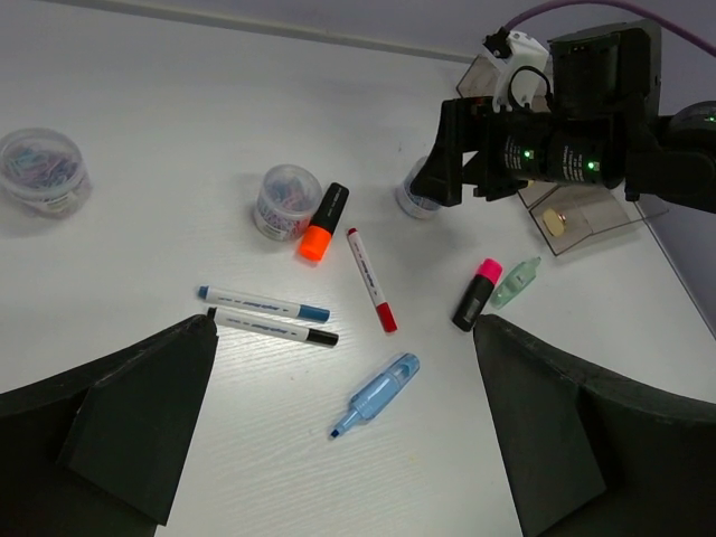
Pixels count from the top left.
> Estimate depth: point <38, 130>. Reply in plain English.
Looks like 13.8 inches.
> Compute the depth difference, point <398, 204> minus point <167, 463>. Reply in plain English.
16.6 inches.
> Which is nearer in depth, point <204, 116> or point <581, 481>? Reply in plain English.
Point <581, 481> is in front.
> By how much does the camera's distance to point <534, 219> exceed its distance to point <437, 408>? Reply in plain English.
7.6 inches.
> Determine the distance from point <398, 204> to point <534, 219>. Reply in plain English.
The distance is about 8.8 inches.
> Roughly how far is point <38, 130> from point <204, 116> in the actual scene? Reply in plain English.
Somewhere around 6.5 inches.
